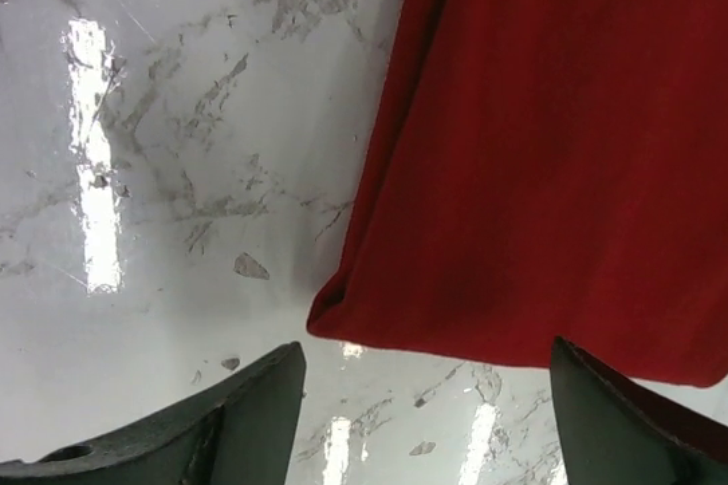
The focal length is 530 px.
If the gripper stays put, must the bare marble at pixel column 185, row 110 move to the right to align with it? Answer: Yes
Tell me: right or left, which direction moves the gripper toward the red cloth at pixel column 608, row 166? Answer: Right
